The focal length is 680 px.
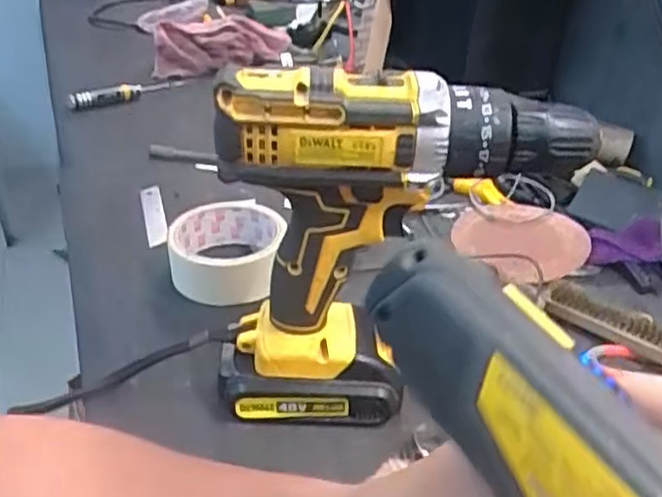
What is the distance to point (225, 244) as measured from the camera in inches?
22.50

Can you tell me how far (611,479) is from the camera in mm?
144

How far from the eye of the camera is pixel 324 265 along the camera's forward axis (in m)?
0.374

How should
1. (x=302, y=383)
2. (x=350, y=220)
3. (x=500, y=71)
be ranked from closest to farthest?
1. (x=350, y=220)
2. (x=302, y=383)
3. (x=500, y=71)

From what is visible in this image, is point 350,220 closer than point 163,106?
Yes

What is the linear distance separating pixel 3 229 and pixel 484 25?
1.568 metres

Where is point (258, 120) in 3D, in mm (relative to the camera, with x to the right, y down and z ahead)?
(-34, -60, 321)

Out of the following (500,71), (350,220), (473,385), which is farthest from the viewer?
(500,71)

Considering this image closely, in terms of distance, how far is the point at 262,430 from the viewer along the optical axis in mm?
415

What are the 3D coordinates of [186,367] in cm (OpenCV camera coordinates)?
(-9.1, 7.5, 43.1)

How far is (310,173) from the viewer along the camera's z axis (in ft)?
1.110

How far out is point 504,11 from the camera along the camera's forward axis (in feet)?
2.582

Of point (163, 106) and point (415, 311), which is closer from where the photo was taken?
point (415, 311)

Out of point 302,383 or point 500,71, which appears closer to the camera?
point 302,383

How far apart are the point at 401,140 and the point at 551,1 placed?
57.1 centimetres

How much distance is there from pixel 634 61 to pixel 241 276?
48.5cm

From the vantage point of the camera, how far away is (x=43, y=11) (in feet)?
3.977

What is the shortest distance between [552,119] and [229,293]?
0.263 meters

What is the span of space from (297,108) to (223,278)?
208 millimetres

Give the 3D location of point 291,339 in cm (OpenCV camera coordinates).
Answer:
(-2.4, 5.5, 41.2)

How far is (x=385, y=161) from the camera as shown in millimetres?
329

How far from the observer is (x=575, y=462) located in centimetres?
14.9
